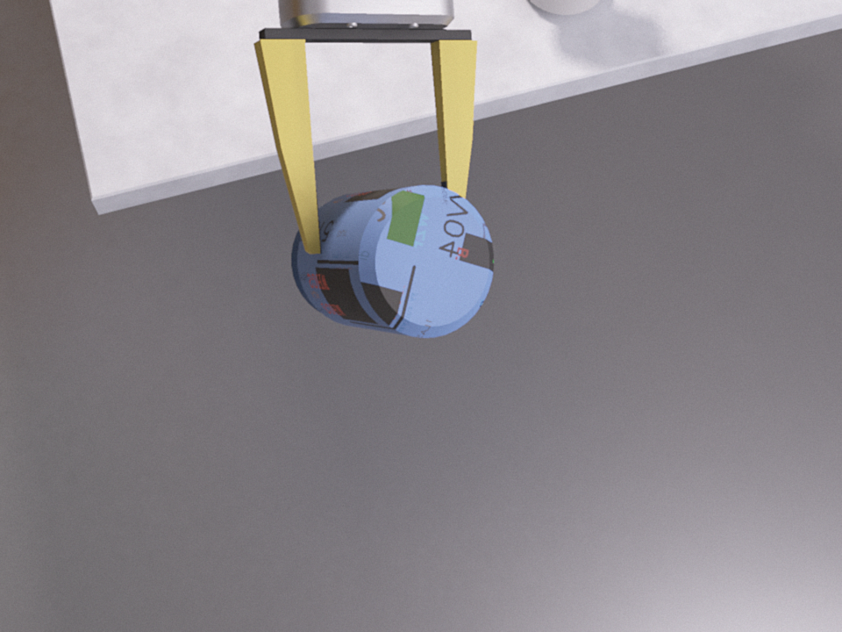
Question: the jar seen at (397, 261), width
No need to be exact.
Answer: ~7 cm.

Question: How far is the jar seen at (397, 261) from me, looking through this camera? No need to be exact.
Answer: ~51 cm.

